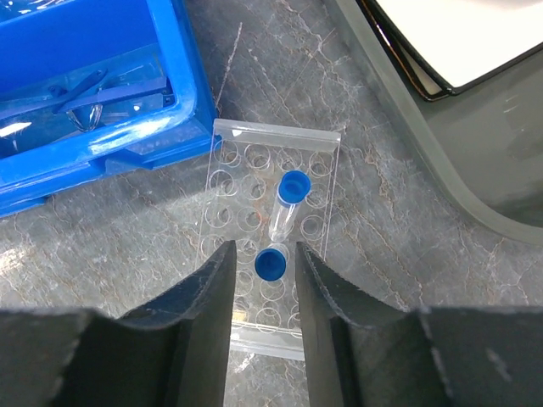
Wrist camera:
Prompt: Determine how far the end effector tips are from the blue bin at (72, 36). Report lengths in centimetres. Digits only.
Response: 17.5

Prompt: How far apart are the fingertips and the grey tray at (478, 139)? Report lengths in centimetres. Digits only.
Response: 16.6

